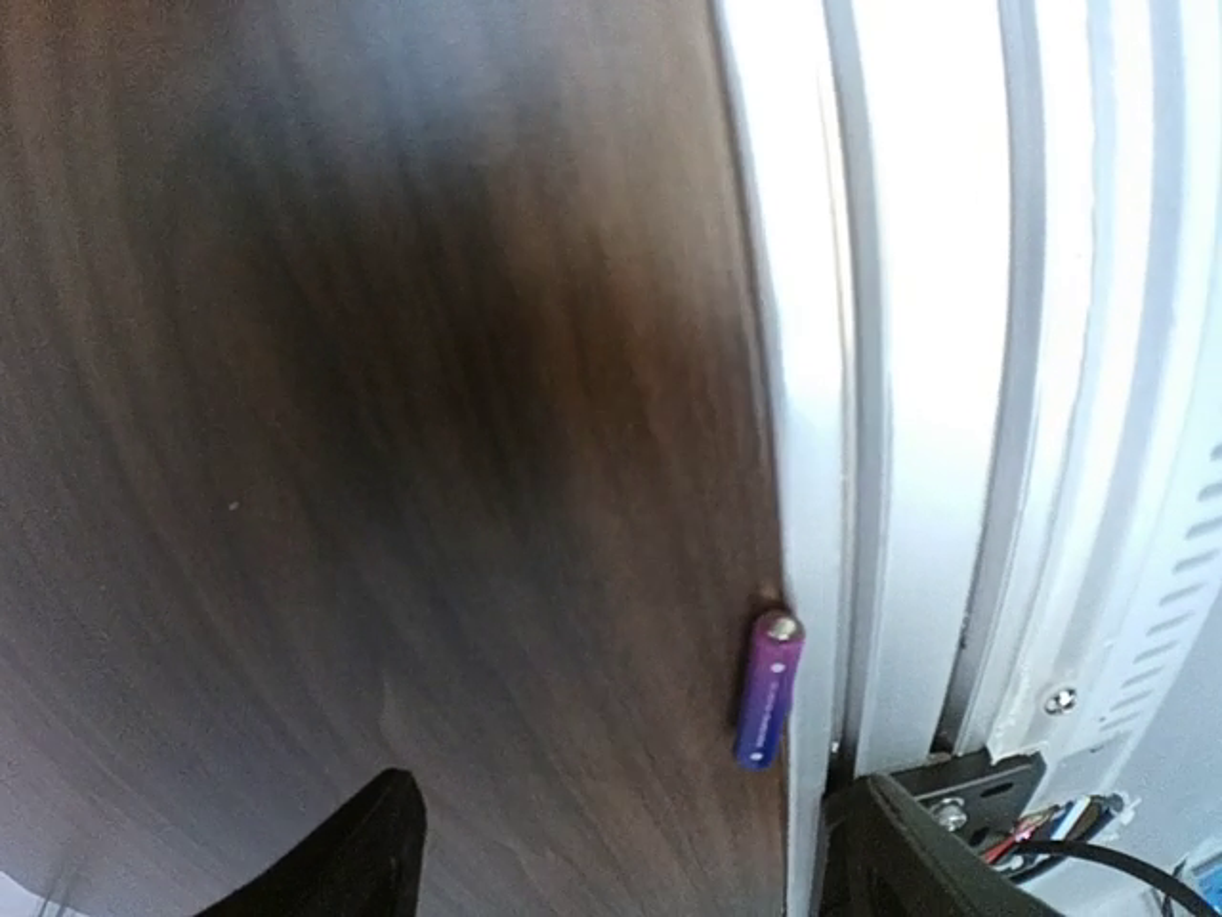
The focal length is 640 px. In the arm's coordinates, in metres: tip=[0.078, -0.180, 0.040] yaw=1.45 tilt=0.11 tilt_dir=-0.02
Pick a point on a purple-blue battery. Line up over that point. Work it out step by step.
Purple-blue battery: at (778, 639)
Spot straight below the gripper: (632, 638)
Error right in the picture ~ 0.029 m
Error up in the picture ~ 0.004 m
Picture right, in the arm's axes = (cos(yaw), sin(yaw)) = (cos(1.45), sin(1.45)) = (0.121, 0.993)
Picture up, in the arm's axes = (-sin(yaw), cos(yaw)) = (-0.993, 0.121)
Move = error right * picture right + error up * picture up = 0.029 * (0.121, 0.993) + 0.004 * (-0.993, 0.121) = (0.000, 0.029) m
Goal = tip + move = (0.078, -0.180) + (0.000, 0.029) = (0.078, -0.151) m
Distance to move = sqrt(0.000**2 + 0.029**2) = 0.029 m
Lined up before the move (within 0.02 m)? 0.029 >= 0.02, so no
